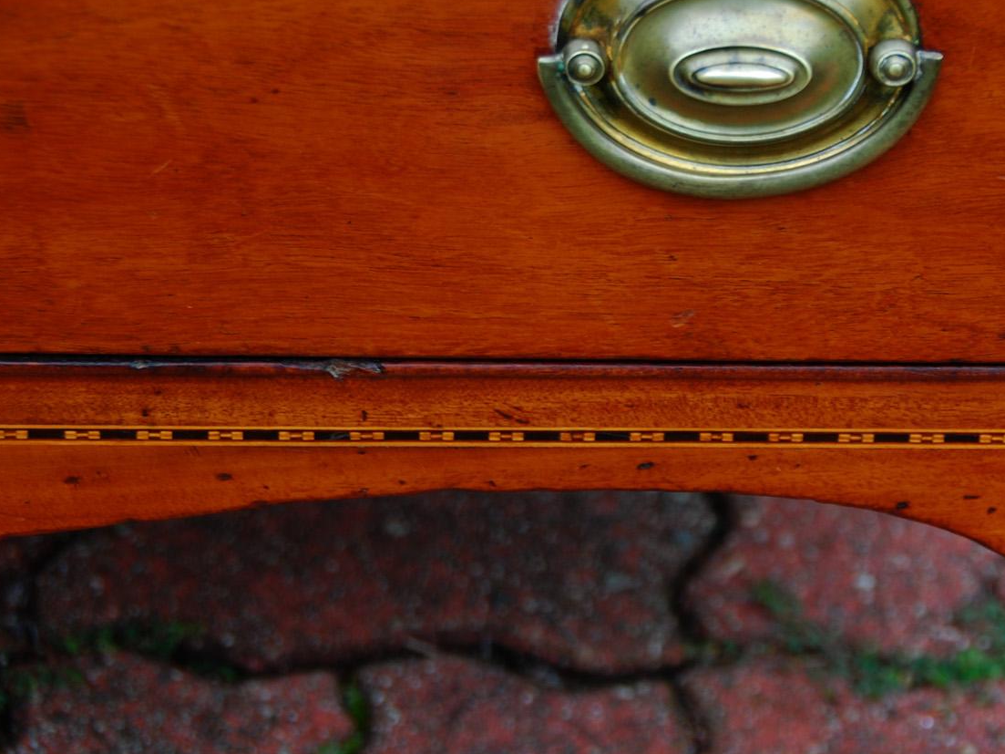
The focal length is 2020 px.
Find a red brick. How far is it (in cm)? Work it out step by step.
Position in the image: (404, 577)
Opposite edges: (40, 583), (706, 538)
Apparent span = √((706 − 40)² + (583 − 538)²) = 668 px
Actual span ≈ 21.5 cm
Depth = focal length × actual span ÷ apparent span = 2020 × 21.5 ÷ 668 = 65.0 cm
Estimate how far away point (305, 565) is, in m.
0.653
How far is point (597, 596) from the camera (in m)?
0.646
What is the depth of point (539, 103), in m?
0.399
